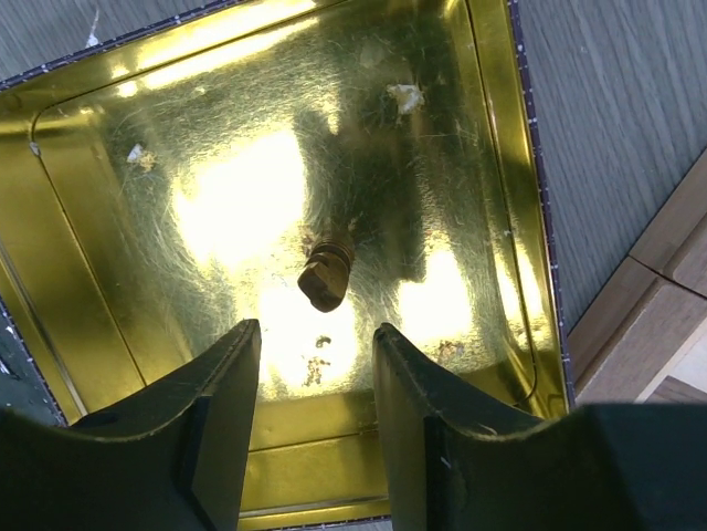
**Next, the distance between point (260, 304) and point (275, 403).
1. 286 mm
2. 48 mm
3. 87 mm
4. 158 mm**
2

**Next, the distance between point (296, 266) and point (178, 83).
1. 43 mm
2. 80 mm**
2

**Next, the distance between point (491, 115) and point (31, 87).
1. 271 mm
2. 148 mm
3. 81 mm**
2

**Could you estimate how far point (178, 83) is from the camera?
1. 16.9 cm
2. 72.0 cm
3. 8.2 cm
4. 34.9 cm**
1

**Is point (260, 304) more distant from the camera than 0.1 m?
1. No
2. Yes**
2

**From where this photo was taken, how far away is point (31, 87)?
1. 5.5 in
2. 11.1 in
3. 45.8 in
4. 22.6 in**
1

